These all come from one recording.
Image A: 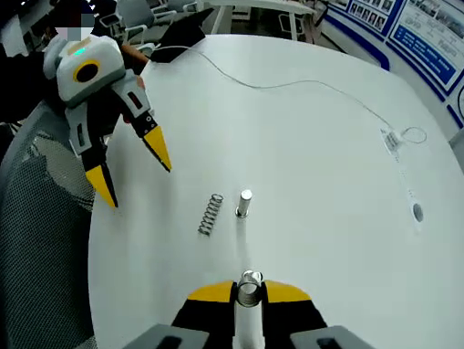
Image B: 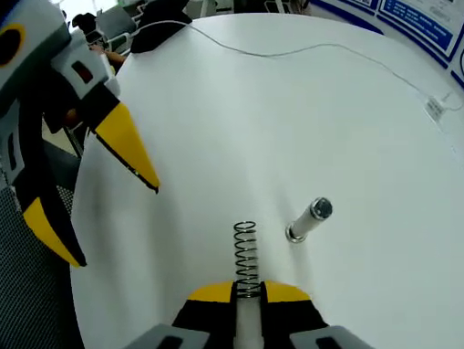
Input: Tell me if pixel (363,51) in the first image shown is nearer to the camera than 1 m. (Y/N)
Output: N
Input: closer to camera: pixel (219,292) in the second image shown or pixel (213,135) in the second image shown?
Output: The nearer one is pixel (219,292) in the second image shown.
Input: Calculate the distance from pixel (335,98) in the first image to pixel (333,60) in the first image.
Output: About 0.280 m, straight-line.
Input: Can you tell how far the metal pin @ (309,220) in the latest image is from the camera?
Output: Its depth is about 0.091 m.
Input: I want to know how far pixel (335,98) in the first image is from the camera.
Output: Roughly 0.391 m from the viewpoint.
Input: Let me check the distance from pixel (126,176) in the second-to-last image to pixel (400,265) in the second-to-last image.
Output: That's roughly 0.468 m.
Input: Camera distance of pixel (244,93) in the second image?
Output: Somewhere near 0.220 m.
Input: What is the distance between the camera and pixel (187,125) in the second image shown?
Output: Approximately 0.199 m.
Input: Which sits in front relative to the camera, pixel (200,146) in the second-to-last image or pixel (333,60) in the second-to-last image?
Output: That would be pixel (200,146) in the second-to-last image.
